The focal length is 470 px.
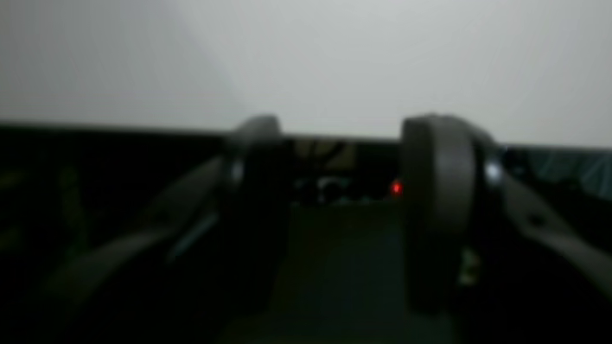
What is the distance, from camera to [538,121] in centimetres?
18.4

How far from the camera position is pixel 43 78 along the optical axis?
7.83 inches

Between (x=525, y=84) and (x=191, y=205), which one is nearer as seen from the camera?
(x=191, y=205)

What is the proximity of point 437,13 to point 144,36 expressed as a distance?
0.382 feet

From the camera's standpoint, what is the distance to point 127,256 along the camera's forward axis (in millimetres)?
73

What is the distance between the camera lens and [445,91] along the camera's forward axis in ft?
0.61

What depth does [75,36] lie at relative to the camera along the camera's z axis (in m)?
0.20

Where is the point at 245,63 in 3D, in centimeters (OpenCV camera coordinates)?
(-2.3, -4.3, 19.2)

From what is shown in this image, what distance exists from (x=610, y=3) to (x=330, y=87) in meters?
0.12

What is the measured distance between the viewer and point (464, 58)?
0.18 m

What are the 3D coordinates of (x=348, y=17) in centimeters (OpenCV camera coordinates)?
(1.7, -6.1, 18.7)

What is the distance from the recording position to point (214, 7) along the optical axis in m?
0.19

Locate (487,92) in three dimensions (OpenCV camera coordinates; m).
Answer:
(0.074, -0.032, 0.185)

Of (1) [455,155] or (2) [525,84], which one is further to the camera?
(2) [525,84]

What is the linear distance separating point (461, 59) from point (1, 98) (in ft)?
0.61

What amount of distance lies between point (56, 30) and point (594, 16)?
8.43 inches

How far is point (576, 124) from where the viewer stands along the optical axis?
0.18 metres

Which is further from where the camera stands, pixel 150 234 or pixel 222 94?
pixel 222 94

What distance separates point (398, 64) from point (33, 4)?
0.15 meters

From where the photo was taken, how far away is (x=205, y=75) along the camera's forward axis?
0.637ft
